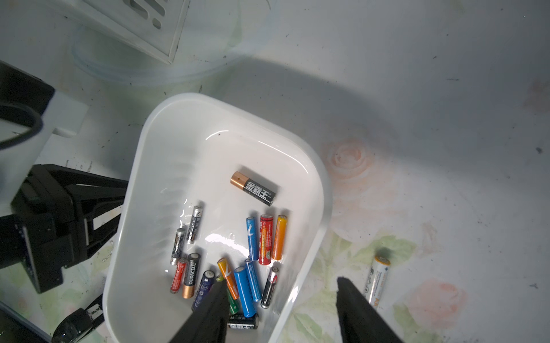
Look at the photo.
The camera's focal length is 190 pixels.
Between point (284, 201) and point (86, 198), the one more in the foreground is point (86, 198).
The depth of point (421, 135) is 0.173 metres.
Point (342, 90) lies at a distance from point (421, 135) of about 0.080 metres.
Along the camera's viewing axis, point (430, 272) is 0.181 metres out.
Looking through the camera, point (270, 51) is about 0.198 metres away.
As far as I can tell, point (237, 81) is 0.208 metres from the camera.
